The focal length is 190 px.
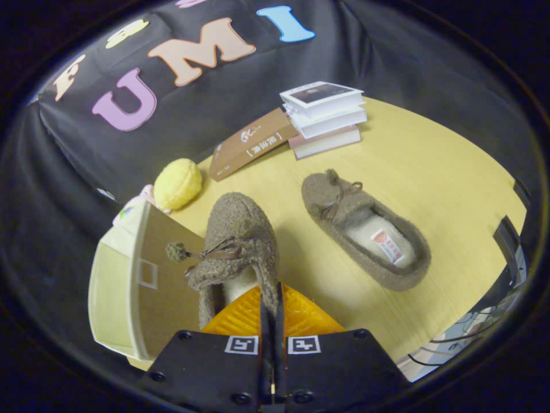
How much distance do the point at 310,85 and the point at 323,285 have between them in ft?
2.322

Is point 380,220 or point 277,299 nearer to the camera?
point 277,299

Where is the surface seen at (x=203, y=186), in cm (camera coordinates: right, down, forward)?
(-21.5, -7.1, 53.2)

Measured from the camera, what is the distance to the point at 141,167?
74.1 cm

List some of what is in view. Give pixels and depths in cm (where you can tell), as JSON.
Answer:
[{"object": "pompom", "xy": [175, 251]}, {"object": "storage box", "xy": [134, 286], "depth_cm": 14.2}, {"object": "table", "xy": [420, 172], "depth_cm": 27.7}, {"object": "brown book", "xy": [250, 143], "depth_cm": 46.7}, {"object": "held shoe", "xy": [236, 241]}, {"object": "bumpy yellow ball", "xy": [178, 183], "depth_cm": 45.6}]

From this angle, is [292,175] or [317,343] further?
[292,175]

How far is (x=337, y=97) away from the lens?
0.365 meters

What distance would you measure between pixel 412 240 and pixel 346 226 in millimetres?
88

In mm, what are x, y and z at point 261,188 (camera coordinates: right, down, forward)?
(-31, -48, 427)

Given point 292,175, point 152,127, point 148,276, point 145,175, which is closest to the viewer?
point 148,276

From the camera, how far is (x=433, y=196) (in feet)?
0.778

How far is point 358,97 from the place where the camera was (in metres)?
0.361

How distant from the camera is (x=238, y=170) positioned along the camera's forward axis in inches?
20.37

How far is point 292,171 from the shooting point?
0.429m

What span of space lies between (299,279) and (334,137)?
35.1 centimetres

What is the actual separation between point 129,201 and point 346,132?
3.553ft

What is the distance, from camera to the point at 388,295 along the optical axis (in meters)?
0.188

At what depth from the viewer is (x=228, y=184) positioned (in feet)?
1.591
